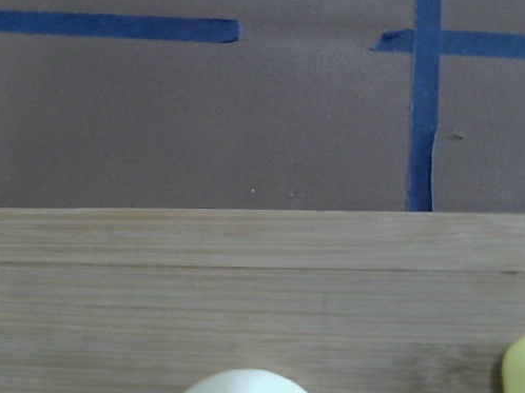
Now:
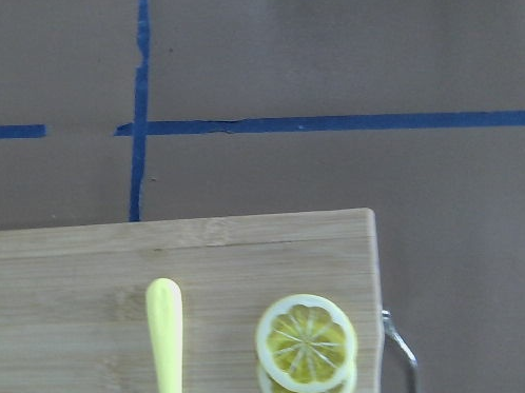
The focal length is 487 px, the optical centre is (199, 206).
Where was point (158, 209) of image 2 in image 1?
[468, 192]
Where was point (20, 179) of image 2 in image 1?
[187, 117]
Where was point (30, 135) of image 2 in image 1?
[209, 37]
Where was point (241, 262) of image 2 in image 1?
out of view
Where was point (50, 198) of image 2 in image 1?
[246, 156]
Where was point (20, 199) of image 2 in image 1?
[186, 154]
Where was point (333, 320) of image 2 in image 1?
out of view
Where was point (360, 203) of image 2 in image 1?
out of view
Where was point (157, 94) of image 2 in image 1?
out of view
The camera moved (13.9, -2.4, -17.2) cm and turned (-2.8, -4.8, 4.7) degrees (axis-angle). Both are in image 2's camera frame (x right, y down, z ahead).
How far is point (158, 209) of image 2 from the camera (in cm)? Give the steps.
Same point in image 1: (468, 192)
Lens distortion: small
With the camera's turn undone = (468, 192) rotated by (2.8, 4.8, -4.7) degrees = (522, 142)
Shift in x = 522 - 158 = 364 px
Pixels from centre = 522 - 199 = 323 px
Depth = (focal length * move right - pixels from centre * move ahead) / shift = (487 * 13.9 - 323 * (-17.2)) / 364 = (6769.3 - (-5555.6)) / 364 = 12324.9 / 364 = 33.9 cm
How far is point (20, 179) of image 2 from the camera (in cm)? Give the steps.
Same point in image 1: (187, 117)
Lens distortion: small
With the camera's turn undone = (187, 117) rotated by (2.8, 4.8, -4.7) degrees = (220, 92)
Shift in x = 220 - 20 = 200 px
Pixels from centre = 220 - 199 = 21 px
Depth = (focal length * move right - pixels from centre * move ahead) / shift = (487 * 13.9 - 21 * (-17.2)) / 200 = (6769.3 - (-361.2)) / 200 = 7130.5 / 200 = 35.7 cm
